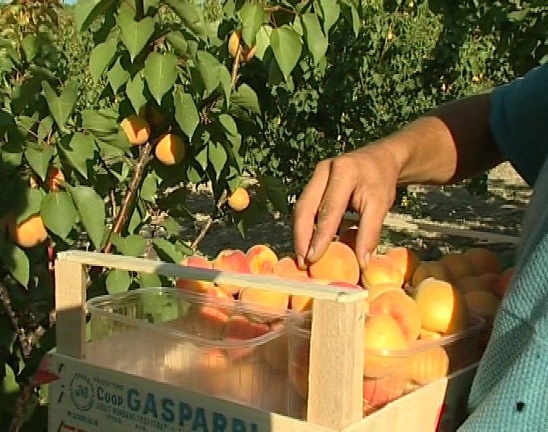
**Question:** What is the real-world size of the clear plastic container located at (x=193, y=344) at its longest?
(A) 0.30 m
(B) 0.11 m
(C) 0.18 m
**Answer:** C

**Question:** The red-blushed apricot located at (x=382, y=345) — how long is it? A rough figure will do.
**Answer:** 0.05 m.

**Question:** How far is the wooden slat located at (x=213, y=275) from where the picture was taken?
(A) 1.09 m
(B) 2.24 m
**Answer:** A

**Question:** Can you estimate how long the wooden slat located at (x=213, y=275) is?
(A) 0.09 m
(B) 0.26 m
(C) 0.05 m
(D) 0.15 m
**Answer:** B

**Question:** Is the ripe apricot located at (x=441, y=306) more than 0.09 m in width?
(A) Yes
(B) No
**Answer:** B

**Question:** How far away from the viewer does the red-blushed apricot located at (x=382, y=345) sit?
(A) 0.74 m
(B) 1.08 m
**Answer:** B

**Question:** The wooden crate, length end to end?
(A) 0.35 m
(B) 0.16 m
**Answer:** A

